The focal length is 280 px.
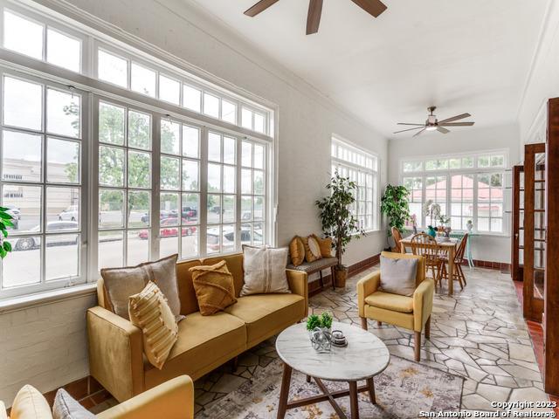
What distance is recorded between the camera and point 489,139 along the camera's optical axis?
637 cm

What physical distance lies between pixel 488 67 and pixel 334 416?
4405 mm

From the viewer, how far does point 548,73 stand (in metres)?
2.88

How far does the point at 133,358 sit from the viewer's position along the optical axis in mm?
1681

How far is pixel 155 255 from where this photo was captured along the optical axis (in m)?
2.62

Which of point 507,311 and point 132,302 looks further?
point 507,311

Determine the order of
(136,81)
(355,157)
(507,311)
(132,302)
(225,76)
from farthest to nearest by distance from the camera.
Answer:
1. (355,157)
2. (507,311)
3. (225,76)
4. (136,81)
5. (132,302)

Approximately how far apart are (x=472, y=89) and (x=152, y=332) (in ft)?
17.4

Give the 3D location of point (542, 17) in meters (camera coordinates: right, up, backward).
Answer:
(2.49, 1.82, -2.68)

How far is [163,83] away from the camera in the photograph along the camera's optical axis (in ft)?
8.78

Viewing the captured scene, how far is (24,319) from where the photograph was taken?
71.1 inches

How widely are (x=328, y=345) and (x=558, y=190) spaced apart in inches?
78.7

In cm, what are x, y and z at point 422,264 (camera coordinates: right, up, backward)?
(153, -60, -304)

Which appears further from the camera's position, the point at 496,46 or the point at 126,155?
the point at 496,46

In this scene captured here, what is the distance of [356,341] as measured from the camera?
1.99m

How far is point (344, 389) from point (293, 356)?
631 millimetres

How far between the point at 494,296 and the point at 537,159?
6.91 ft

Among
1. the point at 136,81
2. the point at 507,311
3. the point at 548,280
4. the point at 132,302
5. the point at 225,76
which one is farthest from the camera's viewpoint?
the point at 507,311

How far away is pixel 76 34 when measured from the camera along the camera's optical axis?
2.11m

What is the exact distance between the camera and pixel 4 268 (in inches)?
72.4

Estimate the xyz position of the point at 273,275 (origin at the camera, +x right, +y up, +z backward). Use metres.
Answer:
(-0.06, -0.72, -3.08)

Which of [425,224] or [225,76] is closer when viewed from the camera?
[225,76]

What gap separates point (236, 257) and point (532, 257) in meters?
3.54
